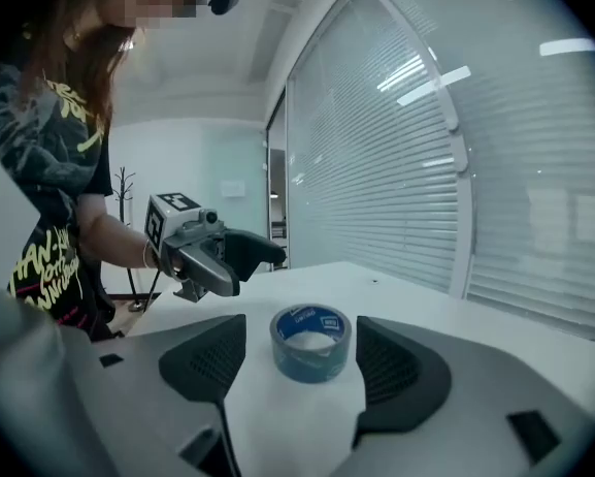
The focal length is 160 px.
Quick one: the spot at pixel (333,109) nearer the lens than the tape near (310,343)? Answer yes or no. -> No.
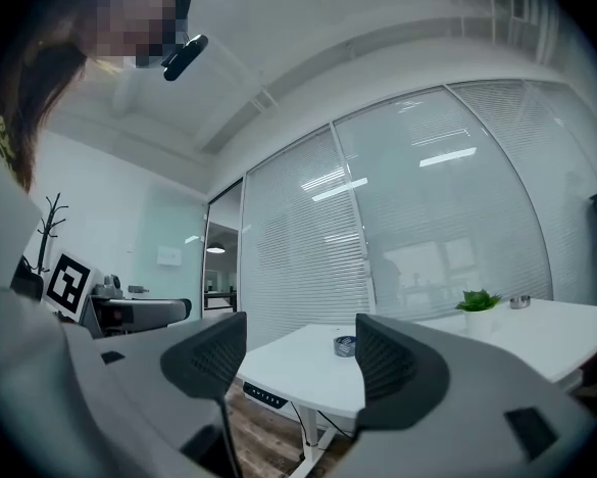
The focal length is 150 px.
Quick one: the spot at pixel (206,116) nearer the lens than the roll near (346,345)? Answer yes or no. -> No.
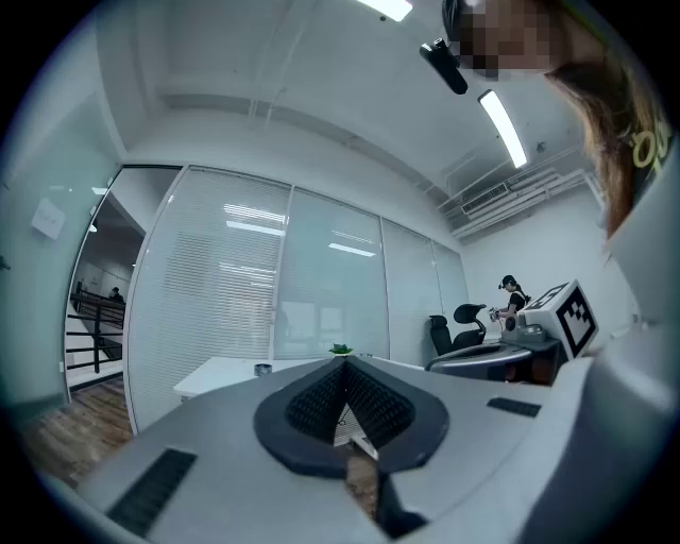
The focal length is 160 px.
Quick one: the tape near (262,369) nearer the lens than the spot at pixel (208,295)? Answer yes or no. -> Yes.
